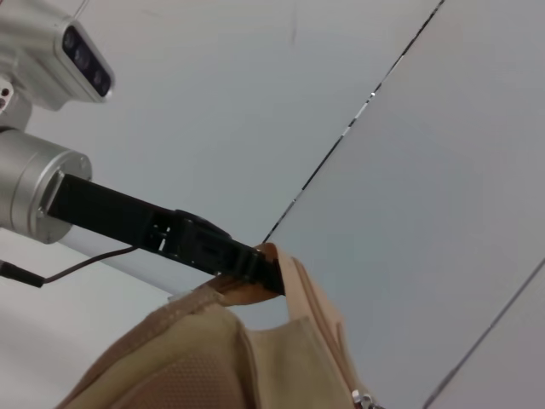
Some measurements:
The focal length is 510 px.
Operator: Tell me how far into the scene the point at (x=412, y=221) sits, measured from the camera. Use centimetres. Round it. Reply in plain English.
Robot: The point at (x=412, y=221) has a depth from the camera of 67 cm.
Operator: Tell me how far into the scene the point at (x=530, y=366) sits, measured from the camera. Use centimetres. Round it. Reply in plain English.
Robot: The point at (x=530, y=366) has a depth from the camera of 49 cm.
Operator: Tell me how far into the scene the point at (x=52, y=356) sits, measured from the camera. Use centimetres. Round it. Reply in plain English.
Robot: The point at (x=52, y=356) has a depth from the camera of 54 cm.
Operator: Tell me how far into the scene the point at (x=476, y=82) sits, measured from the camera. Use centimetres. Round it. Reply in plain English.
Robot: The point at (x=476, y=82) has a depth from the camera of 70 cm.
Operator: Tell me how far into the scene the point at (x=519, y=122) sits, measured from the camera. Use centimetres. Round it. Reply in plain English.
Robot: The point at (x=519, y=122) has a depth from the camera of 62 cm.
